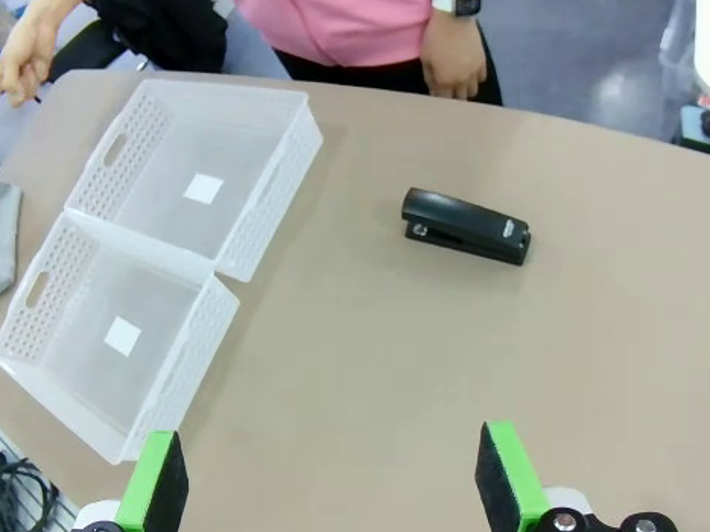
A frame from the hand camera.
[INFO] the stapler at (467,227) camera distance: 468 millimeters
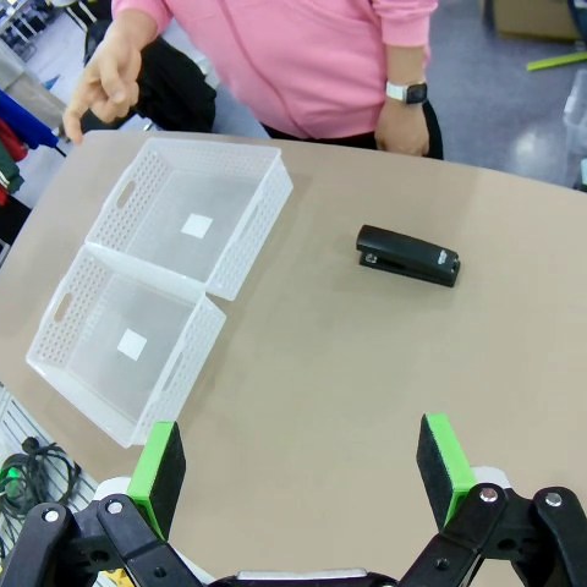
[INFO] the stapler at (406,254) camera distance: 468 millimeters
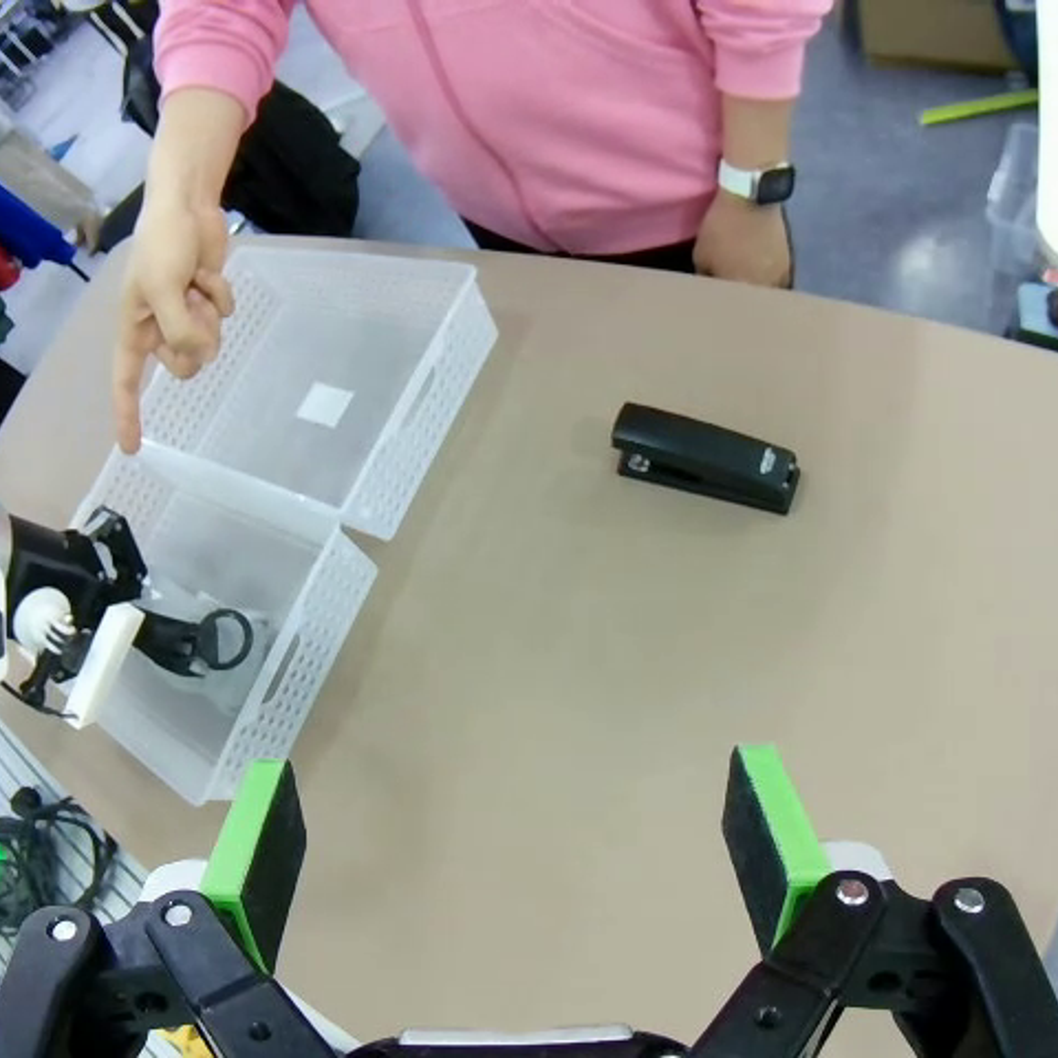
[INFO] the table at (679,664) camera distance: 471 millimeters
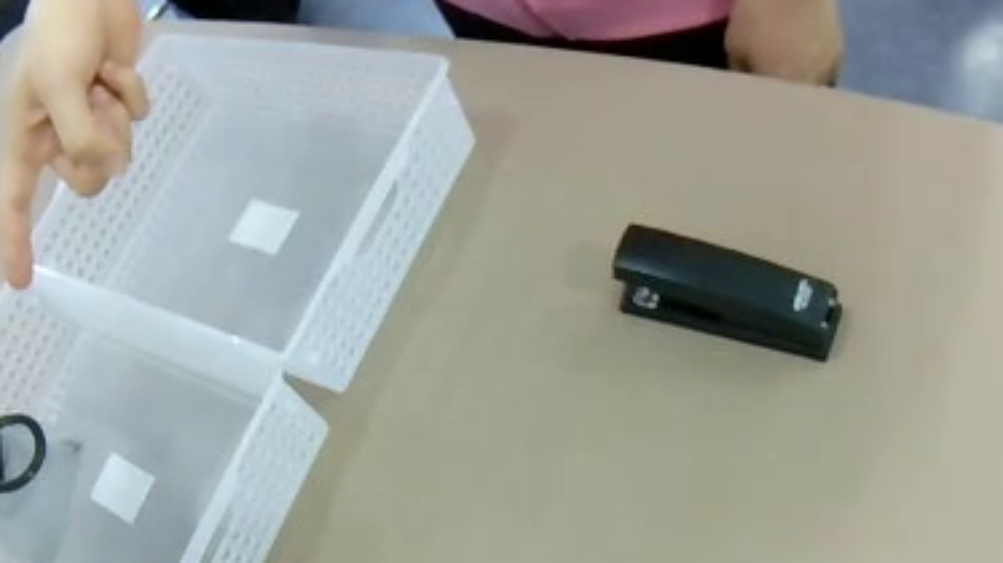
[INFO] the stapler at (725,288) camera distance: 467 millimeters
